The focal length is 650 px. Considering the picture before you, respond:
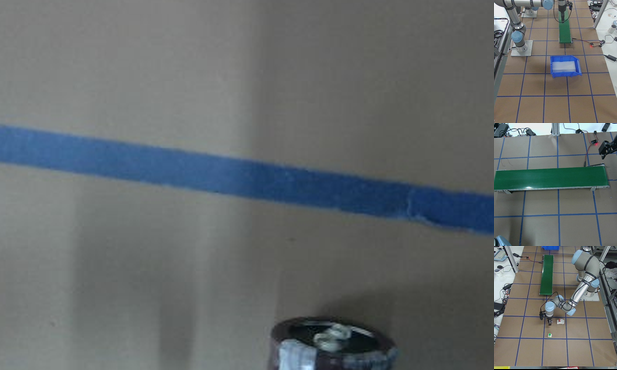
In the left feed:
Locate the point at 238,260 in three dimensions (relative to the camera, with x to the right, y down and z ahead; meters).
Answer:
(-0.002, 0.020, 0.170)

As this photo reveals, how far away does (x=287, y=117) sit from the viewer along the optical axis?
0.541 ft

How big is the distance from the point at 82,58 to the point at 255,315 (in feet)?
0.265

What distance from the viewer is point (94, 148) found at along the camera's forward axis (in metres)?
0.171

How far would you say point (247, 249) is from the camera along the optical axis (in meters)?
0.169

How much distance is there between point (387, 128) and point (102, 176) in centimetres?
7.5

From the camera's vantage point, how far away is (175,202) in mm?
170

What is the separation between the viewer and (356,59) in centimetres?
16.2

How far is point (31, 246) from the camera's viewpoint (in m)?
0.175

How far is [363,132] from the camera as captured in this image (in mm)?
163

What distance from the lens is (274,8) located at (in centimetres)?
16.3

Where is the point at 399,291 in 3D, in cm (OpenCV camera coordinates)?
(3.9, 2.8, 16.6)

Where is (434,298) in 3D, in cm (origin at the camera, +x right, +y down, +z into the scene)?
(4.8, 2.9, 16.5)

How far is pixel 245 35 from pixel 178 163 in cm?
3.7

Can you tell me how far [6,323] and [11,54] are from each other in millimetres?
72

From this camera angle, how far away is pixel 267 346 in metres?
0.171

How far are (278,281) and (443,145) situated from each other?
5.5cm
